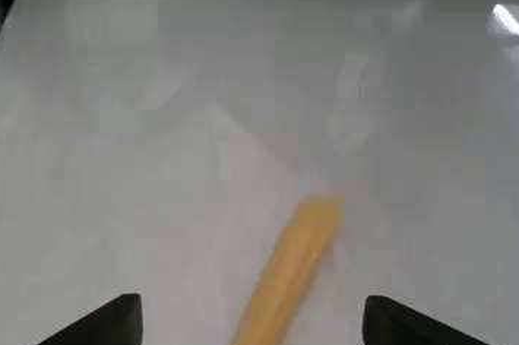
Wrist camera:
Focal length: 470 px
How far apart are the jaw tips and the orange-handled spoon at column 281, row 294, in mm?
71 mm

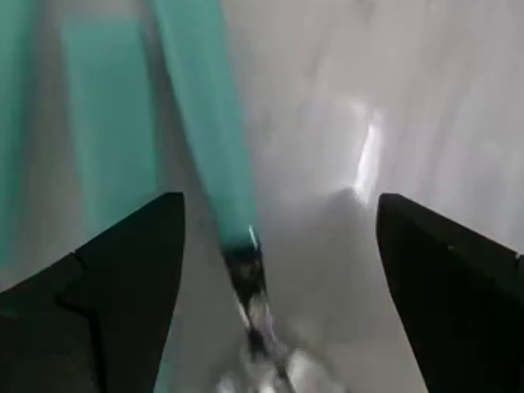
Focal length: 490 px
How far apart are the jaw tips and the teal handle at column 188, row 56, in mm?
44 mm

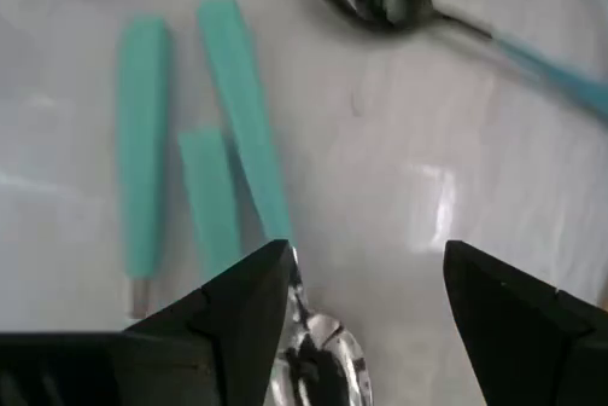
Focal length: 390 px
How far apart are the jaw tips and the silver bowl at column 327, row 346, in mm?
64 mm

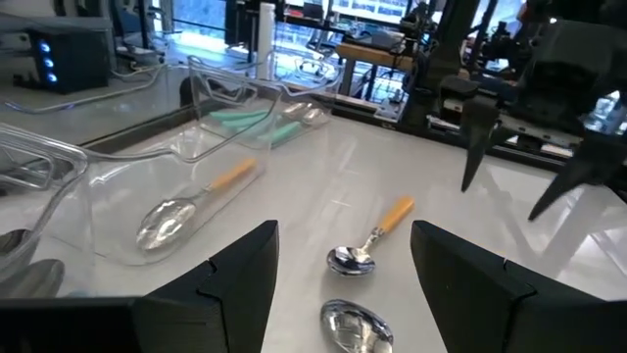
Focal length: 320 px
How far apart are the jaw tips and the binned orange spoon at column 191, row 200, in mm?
272 mm

